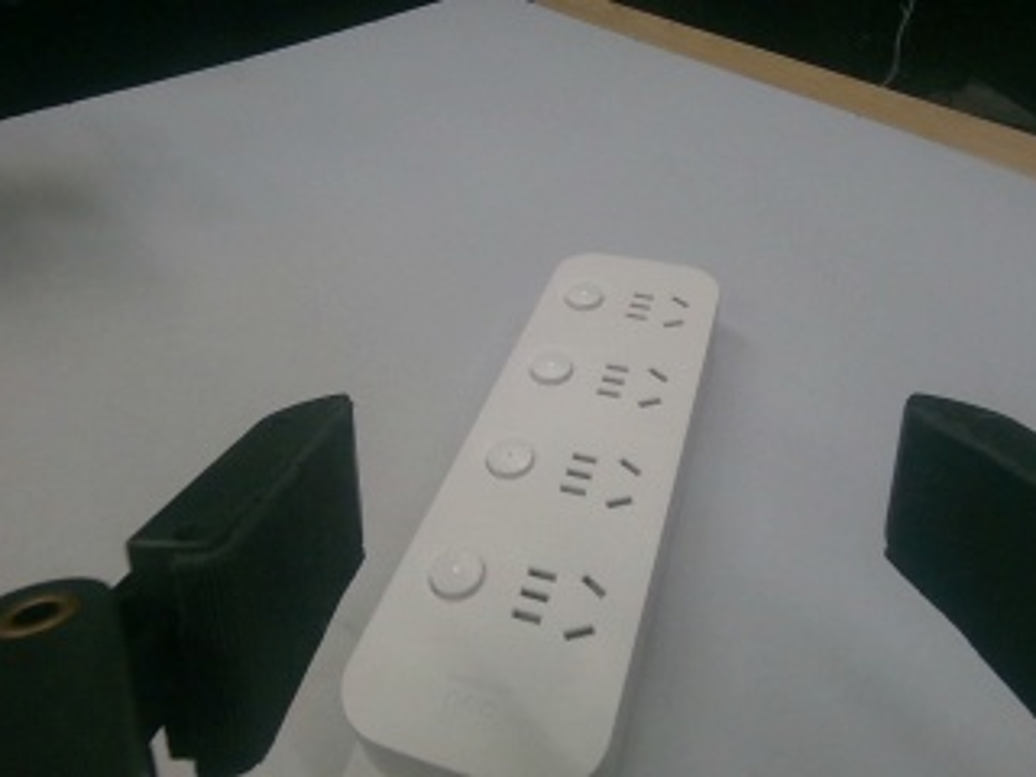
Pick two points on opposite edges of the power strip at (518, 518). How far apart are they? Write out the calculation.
Physical size ≈ 6.7 cm
Edge pixels: (434, 500), (658, 550)
Apparent size = √((658 - 434)² + (550 - 500)²) = 230 px
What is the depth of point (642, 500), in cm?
20.6
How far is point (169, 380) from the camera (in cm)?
29.7
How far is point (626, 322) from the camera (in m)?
0.264
